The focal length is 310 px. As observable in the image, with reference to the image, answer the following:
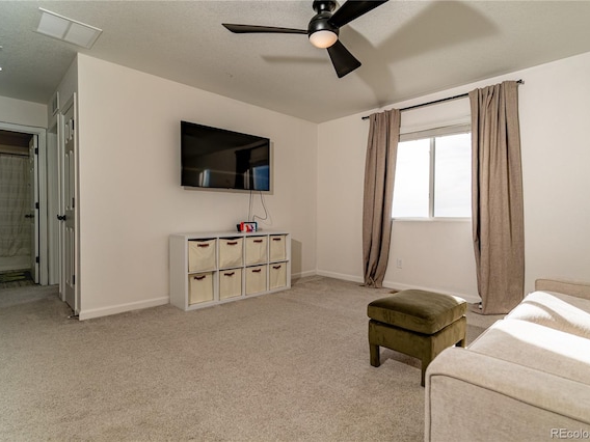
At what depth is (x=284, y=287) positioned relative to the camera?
13.6 ft

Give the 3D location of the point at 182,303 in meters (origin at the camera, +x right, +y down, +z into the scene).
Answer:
(-1.19, 0.87, 3.25)

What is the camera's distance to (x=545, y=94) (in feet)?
10.4

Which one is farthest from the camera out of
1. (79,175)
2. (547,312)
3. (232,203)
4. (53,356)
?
(232,203)

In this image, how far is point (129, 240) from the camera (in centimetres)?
319

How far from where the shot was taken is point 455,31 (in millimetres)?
2595

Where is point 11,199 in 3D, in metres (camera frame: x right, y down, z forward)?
(-5.06, -0.38, 5.41)

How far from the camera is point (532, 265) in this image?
3.24 meters

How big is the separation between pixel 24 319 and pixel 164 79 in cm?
279

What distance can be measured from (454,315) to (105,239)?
10.2 ft

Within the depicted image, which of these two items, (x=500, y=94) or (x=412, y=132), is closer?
(x=500, y=94)

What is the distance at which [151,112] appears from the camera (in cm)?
334

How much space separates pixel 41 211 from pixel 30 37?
2.58 metres

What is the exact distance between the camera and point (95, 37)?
2573 millimetres

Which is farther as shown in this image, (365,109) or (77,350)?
(365,109)

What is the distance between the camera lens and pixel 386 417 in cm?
154

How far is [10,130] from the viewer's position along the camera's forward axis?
12.9ft

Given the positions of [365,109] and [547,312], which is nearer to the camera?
[547,312]

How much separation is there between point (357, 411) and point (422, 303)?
748 mm

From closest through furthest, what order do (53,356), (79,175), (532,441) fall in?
(532,441) < (53,356) < (79,175)

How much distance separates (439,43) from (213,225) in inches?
120

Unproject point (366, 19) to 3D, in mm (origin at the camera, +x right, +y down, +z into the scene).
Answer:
(538, -1533, 2381)

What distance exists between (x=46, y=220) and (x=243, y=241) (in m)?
2.97
